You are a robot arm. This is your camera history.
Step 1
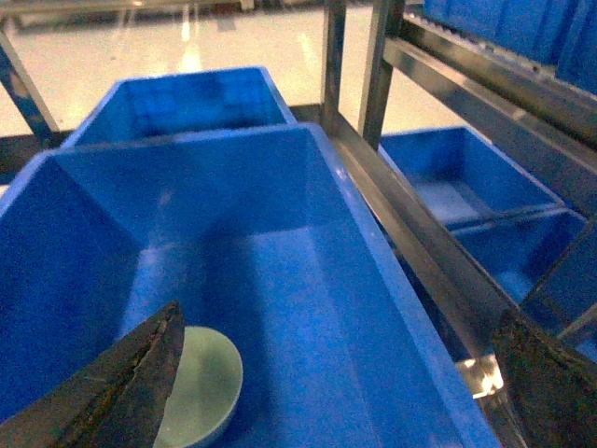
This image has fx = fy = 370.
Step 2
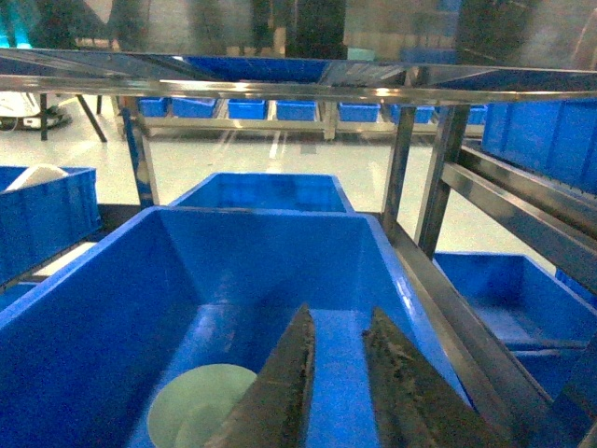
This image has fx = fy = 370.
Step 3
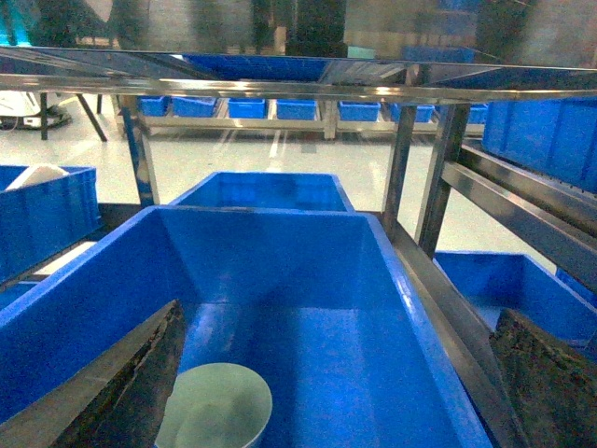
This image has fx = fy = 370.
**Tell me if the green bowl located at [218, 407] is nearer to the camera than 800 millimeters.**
Yep.

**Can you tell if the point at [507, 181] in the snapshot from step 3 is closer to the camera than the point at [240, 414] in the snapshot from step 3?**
Nope.

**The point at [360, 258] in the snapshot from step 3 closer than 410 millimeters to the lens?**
Nope.

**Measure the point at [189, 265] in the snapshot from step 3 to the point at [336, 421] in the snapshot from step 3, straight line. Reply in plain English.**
They're about 338 millimeters apart.

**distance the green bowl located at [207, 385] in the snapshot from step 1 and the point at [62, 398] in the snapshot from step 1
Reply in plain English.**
Roughly 354 millimeters.

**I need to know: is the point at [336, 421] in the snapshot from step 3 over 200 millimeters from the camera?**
Yep.

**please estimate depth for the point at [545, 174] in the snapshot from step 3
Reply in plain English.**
Its depth is about 761 millimeters.

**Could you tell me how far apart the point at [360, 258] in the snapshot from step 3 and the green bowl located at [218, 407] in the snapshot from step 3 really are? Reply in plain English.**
Just about 301 millimeters.

